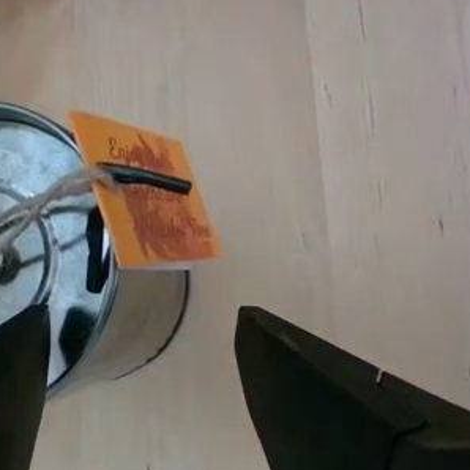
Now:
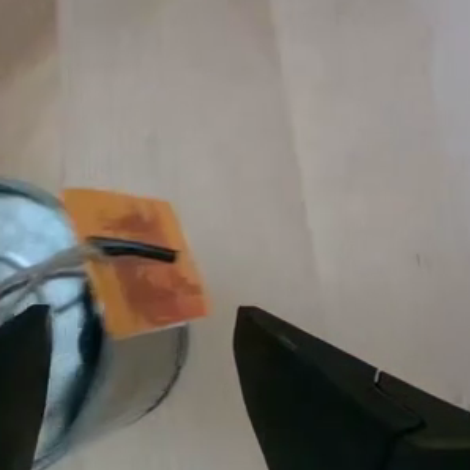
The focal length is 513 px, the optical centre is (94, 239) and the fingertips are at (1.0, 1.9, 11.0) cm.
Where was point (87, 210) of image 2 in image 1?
[96, 136]
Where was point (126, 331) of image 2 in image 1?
[134, 263]
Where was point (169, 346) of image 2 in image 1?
[174, 292]
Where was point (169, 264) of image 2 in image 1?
[181, 197]
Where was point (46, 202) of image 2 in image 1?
[52, 132]
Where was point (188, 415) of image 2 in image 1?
[189, 372]
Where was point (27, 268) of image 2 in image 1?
[32, 198]
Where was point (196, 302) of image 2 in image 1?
[205, 244]
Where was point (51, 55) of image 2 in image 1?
out of view
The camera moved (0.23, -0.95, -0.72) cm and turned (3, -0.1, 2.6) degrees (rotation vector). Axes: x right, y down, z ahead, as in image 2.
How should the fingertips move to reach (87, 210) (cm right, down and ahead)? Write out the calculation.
In image 1: (96, 136)
Lens distortion: small
Without the rotation = (96, 136) rotated by (-3, 0.1, -2.6) degrees = (93, 164)
Shift in y = 164 - 210 = -46 px
Pixels from centre = 164 - 239 = -75 px
Depth = (focal length · move down - pixels from centre · move ahead) / shift = (513 · (-0.95) - (-75) · (-0.72)) / (-46) = (-487.35 - 54) / (-46) = -541.35 / (-46) = 11.8 cm
Right of the camera = (x - centre x) · depth / focal length = (87 - 94) · 11.8 / 513 = -0.2 cm
Down from the camera = (y - centre y) · depth / focal length = (210 - 239) · 11.8 / 513 = -0.7 cm
Offset = (right, down, depth) - fingertips = (-0.2, -0.7, 11.8) - (1.0, 1.9, 11.0) = (-1.2, -2.6, 0.8) cm
Between the fingers? no
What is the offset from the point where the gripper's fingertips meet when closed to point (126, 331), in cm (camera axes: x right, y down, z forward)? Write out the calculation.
In image 1: (134, 263)
Lens distortion: small
Without the rotation = (134, 263) rotated by (-3, 0.1, -2.6) degrees = (137, 288)
Shift in y = 288 - 331 = -43 px
Pixels from centre = 288 - 239 = 49 px
Depth = (focal length · move down - pixels from centre · move ahead) / shift = (513 · (-0.95) - 49 · (-0.72)) / (-43) = (-487.35 - (-35.28)) / (-43) = -452.07 / (-43) = 10.5 cm
Right of the camera = (x - centre x) · depth / focal length = (126 - 94) · 10.5 / 513 = 0.7 cm
Down from the camera = (y - centre y) · depth / focal length = (331 - 239) · 10.5 / 513 = 1.9 cm
Offset = (right, down, depth) - fingertips = (0.7, 1.9, 10.5) - (1.0, 1.9, 11.0) = (-0.3, 0.0, -0.5) cm
Between the fingers? yes
